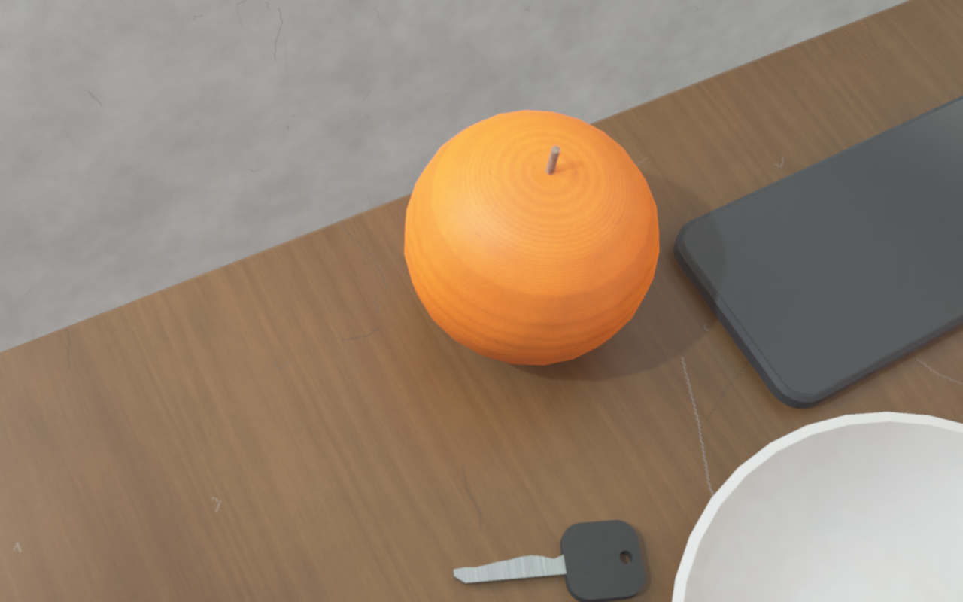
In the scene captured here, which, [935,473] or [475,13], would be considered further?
[475,13]

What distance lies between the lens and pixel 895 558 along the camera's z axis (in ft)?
1.18

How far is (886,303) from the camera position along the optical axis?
39.7cm

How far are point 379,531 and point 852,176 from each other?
207 mm

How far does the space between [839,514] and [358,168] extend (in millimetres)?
541

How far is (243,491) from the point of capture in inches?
13.81

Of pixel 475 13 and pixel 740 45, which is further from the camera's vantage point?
pixel 740 45

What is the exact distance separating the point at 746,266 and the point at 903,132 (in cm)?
8.9

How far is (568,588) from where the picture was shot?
34.6cm

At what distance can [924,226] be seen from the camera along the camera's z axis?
1.359 feet

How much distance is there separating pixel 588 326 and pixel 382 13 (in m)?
0.42

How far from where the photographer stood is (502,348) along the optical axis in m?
0.34

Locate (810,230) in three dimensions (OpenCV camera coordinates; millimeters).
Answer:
(112, -24, 408)

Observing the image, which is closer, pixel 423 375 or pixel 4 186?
pixel 423 375

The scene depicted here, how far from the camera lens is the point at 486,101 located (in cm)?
85.0

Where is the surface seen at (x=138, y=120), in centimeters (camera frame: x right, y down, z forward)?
(-19.4, -10.3, 68.1)

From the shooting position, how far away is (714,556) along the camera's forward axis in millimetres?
334
